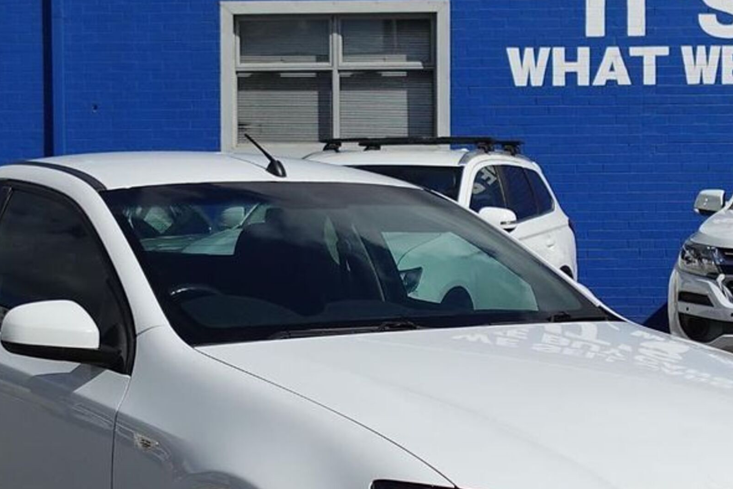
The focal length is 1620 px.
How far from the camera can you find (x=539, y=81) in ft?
49.9

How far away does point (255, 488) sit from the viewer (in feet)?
12.5

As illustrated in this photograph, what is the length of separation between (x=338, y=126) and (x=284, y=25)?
3.55 feet

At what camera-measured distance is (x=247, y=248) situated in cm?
489

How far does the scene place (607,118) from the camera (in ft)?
49.9

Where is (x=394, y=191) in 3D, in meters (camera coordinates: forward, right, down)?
(5.59, 0.10, -0.18)

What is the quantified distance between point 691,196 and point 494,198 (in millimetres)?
4857

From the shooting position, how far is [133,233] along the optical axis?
480 cm

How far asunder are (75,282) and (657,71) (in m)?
11.0

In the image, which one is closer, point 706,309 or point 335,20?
point 706,309

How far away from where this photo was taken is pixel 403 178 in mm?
10905

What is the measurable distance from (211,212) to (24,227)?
27.4 inches

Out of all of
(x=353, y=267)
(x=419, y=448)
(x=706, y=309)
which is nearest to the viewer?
(x=419, y=448)

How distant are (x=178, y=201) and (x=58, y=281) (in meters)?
0.44

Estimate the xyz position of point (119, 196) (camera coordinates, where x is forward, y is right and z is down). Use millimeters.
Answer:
(5009, -764, -148)

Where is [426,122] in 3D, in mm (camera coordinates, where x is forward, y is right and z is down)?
(15526, 567, -1157)

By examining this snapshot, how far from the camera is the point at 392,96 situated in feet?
51.0

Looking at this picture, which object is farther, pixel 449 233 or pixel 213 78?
pixel 213 78

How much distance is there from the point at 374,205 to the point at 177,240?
816 mm

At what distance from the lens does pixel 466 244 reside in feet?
18.0

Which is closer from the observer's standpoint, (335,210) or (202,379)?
(202,379)

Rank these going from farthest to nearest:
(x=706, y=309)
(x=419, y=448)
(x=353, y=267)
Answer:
1. (x=706, y=309)
2. (x=353, y=267)
3. (x=419, y=448)

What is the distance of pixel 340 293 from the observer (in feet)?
15.9
